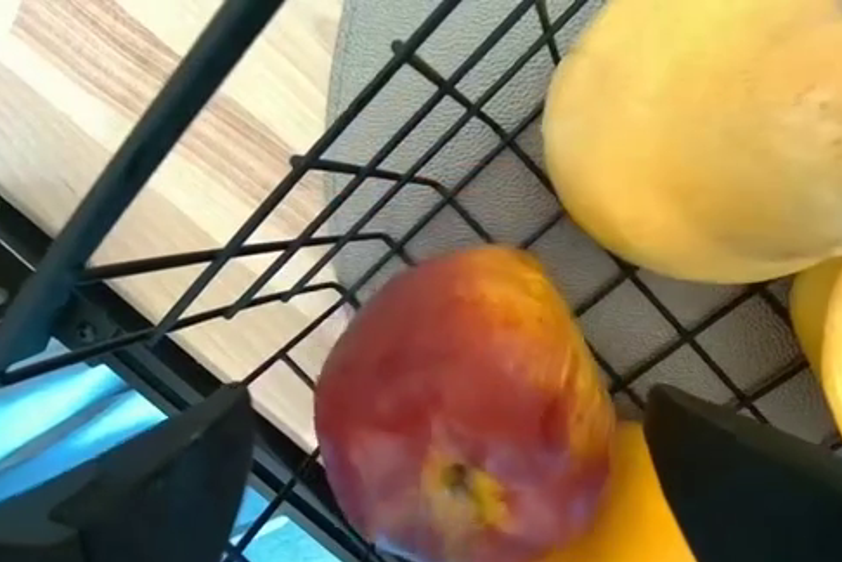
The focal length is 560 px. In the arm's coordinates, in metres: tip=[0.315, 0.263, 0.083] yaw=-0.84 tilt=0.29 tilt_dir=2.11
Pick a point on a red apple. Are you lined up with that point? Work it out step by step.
Red apple: pixel (465, 431)
Where the gripper would land: (452, 407)
Gap right in the image ~ 0.003 m
Gap up in the image ~ -0.003 m
Image right, in the arm's axes = (cos(yaw), sin(yaw)) = (cos(-0.84), sin(-0.84)) = (0.667, -0.745)
Image up, in the arm's axes = (-sin(yaw), cos(yaw)) = (0.745, 0.667)
Move = gap right * image right + gap up * image up = 0.003 * (0.667, -0.745) + (-0.003) * (0.745, 0.667) = (0.000, -0.004) m
Goal = tip + move = (0.315, 0.263) + (0.000, -0.004) = (0.315, 0.259) m
Length of the move = sqrt(0.000**2 + (-0.004)**2) = 0.004 m
Lined up (within 0.02 m)? 0.004 < 0.02, so yes
